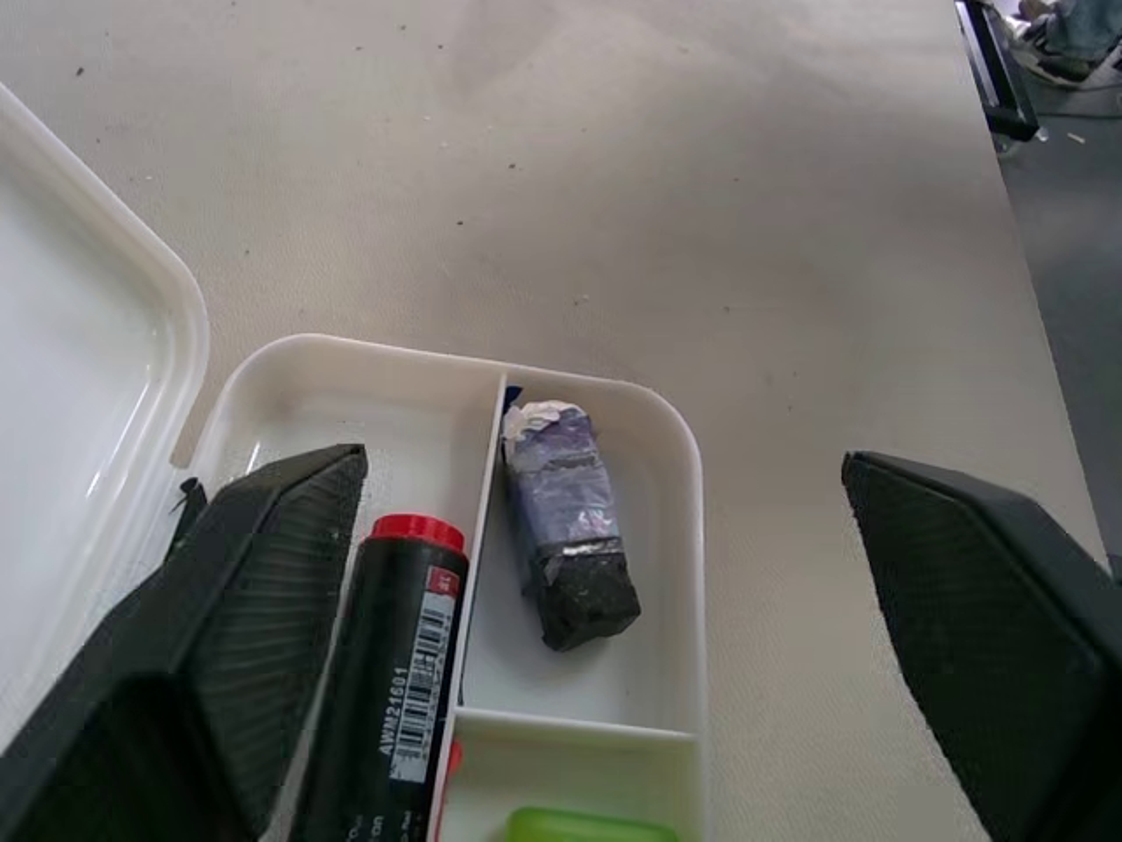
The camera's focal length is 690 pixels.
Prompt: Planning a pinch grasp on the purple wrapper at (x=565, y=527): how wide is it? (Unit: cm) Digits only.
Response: 2.0

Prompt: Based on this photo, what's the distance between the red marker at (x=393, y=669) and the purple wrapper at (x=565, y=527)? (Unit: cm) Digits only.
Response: 4.0

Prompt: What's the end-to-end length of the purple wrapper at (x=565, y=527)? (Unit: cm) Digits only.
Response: 4.8

